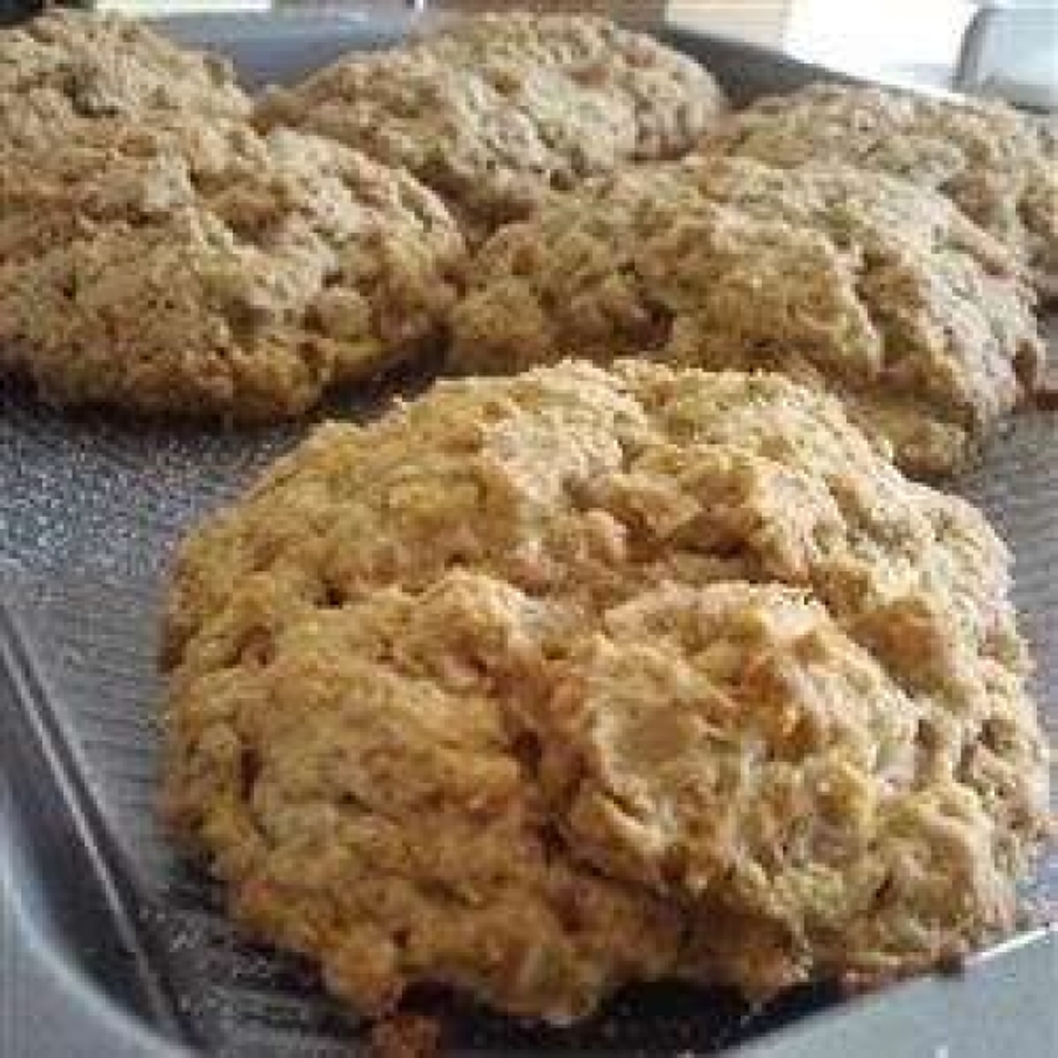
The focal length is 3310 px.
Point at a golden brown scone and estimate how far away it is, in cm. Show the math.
Position in the image: (602, 695)
Edge pixels: (171, 681), (1032, 716)
Apparent span = √((1032 - 171)² + (716 - 681)²) = 862 px
Actual span ≈ 9.0 cm
Distance from the camera = focal length × actual span / apparent span = 3310 × 9.0 / 862 = 34.6 cm
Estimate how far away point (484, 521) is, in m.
0.365
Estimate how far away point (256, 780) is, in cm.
34.8
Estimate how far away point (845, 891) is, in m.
0.333
